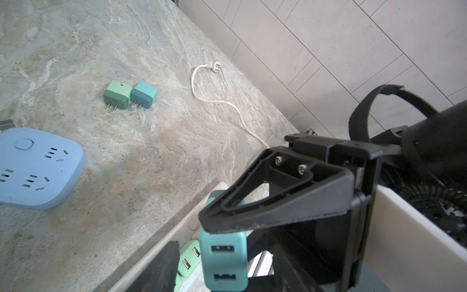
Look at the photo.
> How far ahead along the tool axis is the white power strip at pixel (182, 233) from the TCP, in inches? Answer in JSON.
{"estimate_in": 5.0}
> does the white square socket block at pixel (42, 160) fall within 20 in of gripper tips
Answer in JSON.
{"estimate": true}
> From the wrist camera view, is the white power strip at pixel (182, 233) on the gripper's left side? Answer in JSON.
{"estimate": true}
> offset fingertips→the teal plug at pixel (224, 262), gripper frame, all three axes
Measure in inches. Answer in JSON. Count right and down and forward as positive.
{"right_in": 0.0, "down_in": 0.1, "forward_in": -0.2}
